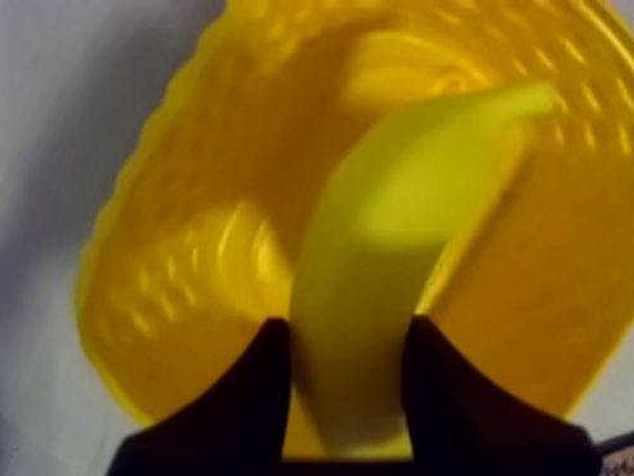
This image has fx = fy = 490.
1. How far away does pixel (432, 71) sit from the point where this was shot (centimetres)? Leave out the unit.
24.2
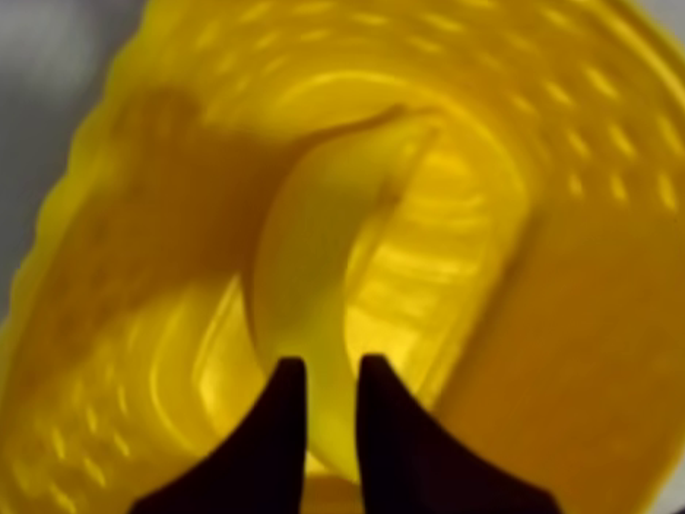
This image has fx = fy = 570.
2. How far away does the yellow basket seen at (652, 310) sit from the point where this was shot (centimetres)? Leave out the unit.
17.7
